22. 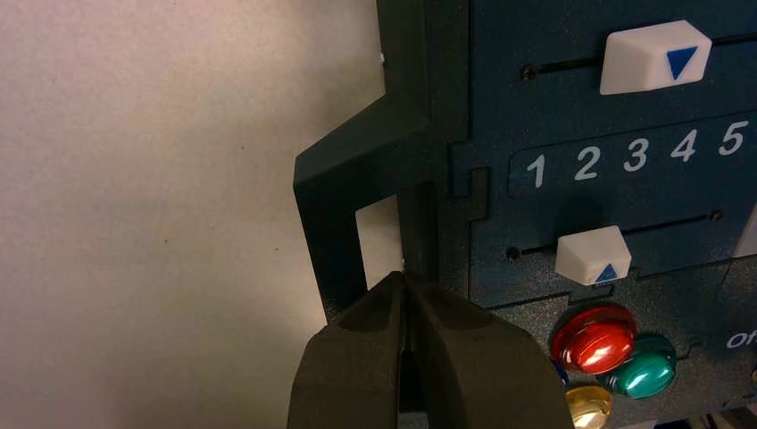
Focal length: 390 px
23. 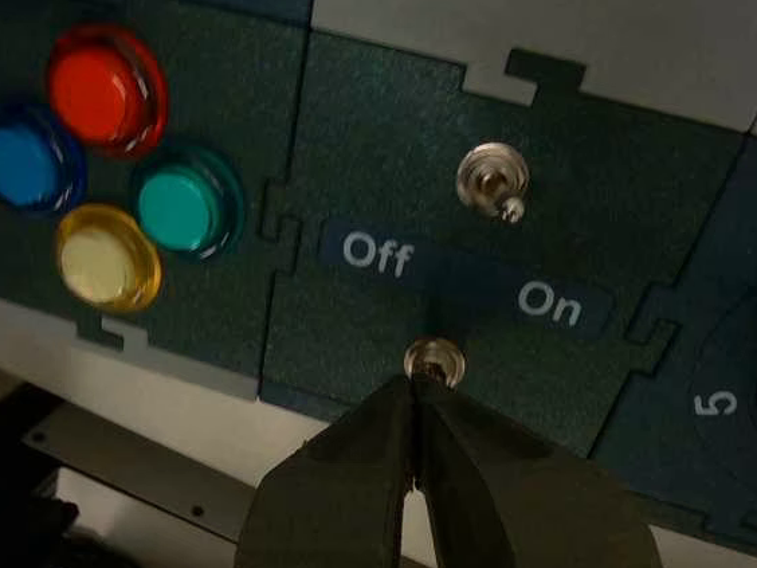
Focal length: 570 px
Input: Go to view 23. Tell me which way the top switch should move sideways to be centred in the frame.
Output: right
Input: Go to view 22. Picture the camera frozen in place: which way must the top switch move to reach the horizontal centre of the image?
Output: left
